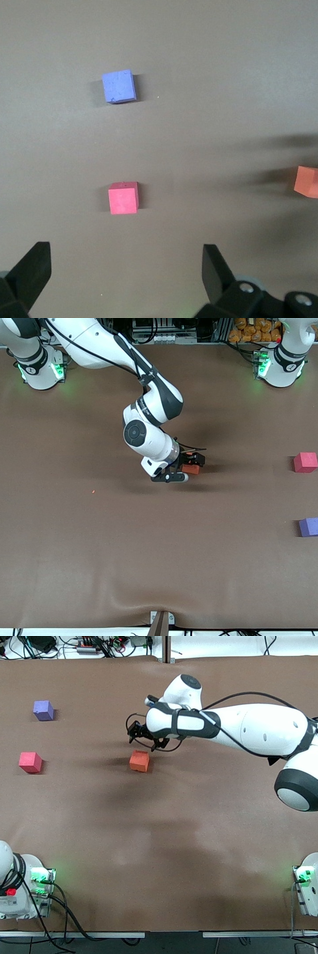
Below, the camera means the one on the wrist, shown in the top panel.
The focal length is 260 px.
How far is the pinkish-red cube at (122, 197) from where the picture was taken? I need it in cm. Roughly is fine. Estimated at 57 cm.
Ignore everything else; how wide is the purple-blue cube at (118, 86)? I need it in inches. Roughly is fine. The purple-blue cube at (118, 86): about 3 in.
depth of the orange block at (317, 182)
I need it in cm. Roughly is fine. I'd estimate 55 cm.
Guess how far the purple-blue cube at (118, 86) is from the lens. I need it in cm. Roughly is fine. Roughly 54 cm.
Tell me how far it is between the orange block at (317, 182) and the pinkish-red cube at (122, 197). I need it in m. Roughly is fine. Looks like 0.42 m.
